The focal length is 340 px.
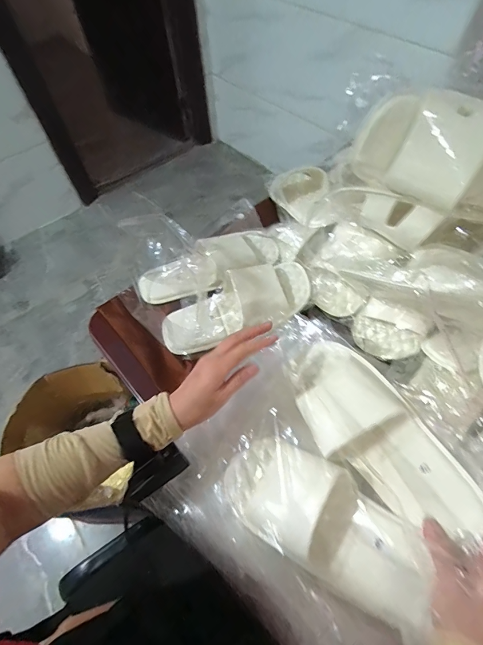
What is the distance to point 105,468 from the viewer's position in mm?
382

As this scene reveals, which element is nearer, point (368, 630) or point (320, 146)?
point (368, 630)

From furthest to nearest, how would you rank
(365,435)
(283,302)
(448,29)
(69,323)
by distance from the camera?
1. (69,323)
2. (448,29)
3. (283,302)
4. (365,435)

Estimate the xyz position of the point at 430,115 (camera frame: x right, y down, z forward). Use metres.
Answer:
(0.214, -0.234, 0.385)

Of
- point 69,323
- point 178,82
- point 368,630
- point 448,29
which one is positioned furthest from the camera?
point 178,82

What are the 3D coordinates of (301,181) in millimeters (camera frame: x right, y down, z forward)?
(135, -314, 756)

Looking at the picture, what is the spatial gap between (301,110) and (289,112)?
3.28 inches

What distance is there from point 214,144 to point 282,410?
6.533ft

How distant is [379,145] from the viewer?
0.420 m

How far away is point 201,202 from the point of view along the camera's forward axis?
6.392 ft

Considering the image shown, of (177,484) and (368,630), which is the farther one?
(177,484)

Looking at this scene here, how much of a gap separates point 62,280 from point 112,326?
1.251 meters

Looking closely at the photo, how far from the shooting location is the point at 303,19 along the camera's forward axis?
151.3cm

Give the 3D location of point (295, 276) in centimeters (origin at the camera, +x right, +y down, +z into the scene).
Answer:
(9.1, -7.8, 57.7)

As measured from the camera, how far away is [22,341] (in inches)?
59.34

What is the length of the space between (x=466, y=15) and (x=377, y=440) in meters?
1.290

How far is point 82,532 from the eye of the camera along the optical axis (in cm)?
112.7

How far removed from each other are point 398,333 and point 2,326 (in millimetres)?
1659

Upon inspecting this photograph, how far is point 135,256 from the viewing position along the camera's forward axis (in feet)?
5.149

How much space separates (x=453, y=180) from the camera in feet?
1.350

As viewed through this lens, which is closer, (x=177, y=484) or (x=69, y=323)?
(x=177, y=484)

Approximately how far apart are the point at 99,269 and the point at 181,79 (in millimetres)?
1361

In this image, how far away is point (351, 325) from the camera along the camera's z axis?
555 millimetres
